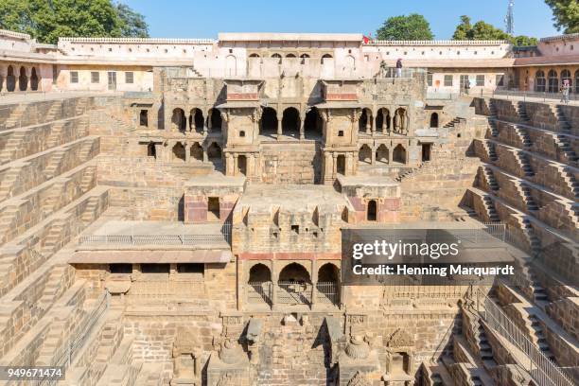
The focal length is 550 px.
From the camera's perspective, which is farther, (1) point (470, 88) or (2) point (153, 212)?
(1) point (470, 88)

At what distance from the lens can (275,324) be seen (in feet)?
79.0

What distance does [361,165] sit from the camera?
34.7 meters

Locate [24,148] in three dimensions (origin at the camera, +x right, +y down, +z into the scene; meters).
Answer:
(-12.53, -2.12, 25.86)

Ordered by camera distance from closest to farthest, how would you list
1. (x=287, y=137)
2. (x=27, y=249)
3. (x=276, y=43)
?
(x=27, y=249)
(x=287, y=137)
(x=276, y=43)

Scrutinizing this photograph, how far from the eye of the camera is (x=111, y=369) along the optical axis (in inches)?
833

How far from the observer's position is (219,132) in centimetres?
3703

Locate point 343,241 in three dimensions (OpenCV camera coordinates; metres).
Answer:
(2.38, 2.13, 23.92)

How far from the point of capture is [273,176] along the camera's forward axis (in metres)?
33.4

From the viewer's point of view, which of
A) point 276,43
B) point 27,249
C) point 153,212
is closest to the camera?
point 27,249

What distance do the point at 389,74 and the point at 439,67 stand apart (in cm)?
988

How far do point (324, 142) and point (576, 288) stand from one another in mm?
16323

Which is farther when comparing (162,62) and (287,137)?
(162,62)

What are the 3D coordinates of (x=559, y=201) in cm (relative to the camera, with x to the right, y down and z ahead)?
(1176, 39, 2384)

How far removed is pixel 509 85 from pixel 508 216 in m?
24.9

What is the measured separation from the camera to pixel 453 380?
2273 cm

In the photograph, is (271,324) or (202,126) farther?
(202,126)

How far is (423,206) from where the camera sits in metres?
30.7

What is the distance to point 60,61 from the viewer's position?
157 feet

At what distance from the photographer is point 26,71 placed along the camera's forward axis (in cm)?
4541

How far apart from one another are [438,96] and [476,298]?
18982 millimetres

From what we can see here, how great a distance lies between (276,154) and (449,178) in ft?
34.7

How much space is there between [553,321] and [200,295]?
14.4m
